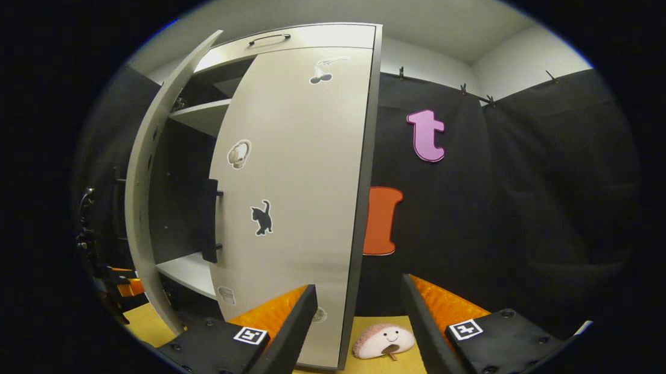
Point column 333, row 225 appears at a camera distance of 25 cm.
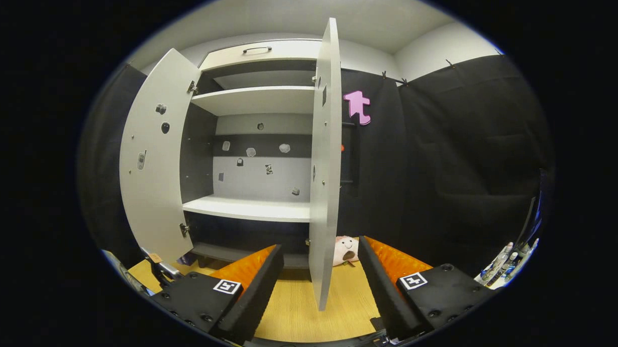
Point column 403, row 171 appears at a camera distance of 93 cm.
